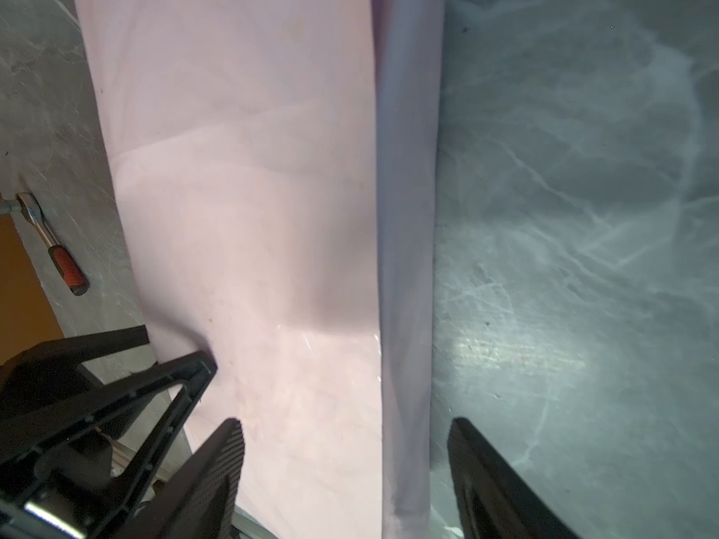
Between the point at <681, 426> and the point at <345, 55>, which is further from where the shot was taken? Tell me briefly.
Looks like the point at <681, 426>.

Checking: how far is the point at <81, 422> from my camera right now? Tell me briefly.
Looks like 11.8 cm.

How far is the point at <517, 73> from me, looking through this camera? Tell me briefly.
Roughly 12.3 cm.

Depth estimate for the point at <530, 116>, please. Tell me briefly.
12.6 cm.

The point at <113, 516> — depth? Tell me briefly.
About 12.7 cm.

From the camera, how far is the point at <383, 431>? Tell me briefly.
Maybe 11.2 cm.

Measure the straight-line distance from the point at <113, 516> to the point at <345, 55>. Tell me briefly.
About 18.8 cm apart.

